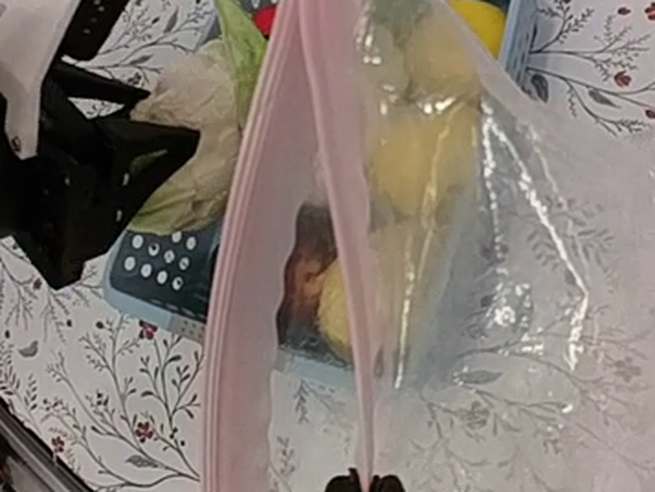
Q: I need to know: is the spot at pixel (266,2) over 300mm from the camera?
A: Yep
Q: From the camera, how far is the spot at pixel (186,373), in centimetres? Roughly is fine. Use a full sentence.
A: Looking through the camera, the spot at pixel (186,373) is about 43cm away.
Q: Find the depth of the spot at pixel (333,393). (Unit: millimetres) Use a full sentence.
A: In this image, the depth of the spot at pixel (333,393) is roughly 365mm.
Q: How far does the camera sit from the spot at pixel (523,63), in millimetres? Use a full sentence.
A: The distance from the camera to the spot at pixel (523,63) is 367mm.
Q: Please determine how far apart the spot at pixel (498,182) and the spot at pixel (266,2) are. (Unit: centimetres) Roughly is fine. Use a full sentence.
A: The estimated distance from the spot at pixel (266,2) to the spot at pixel (498,182) is 23cm.
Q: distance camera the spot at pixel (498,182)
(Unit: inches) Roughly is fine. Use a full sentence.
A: In camera coordinates, the spot at pixel (498,182) has a depth of 13in.
